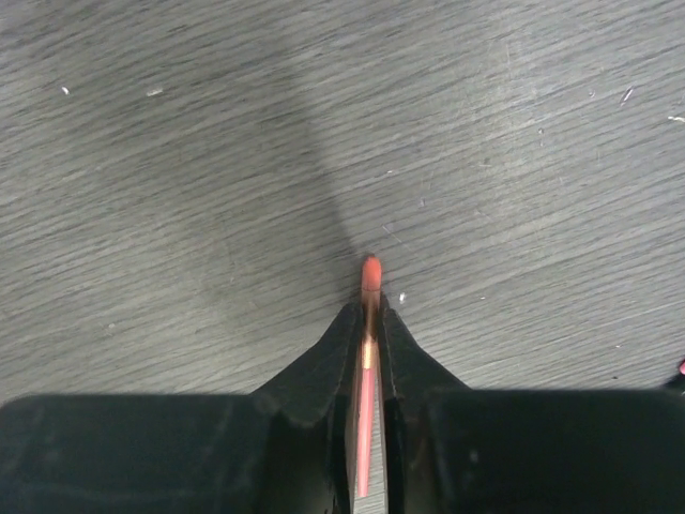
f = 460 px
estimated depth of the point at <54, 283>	144 mm
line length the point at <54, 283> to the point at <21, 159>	37 mm
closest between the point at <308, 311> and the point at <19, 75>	the point at <19, 75>
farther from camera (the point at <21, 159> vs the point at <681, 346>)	the point at <681, 346>
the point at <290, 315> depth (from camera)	150 mm
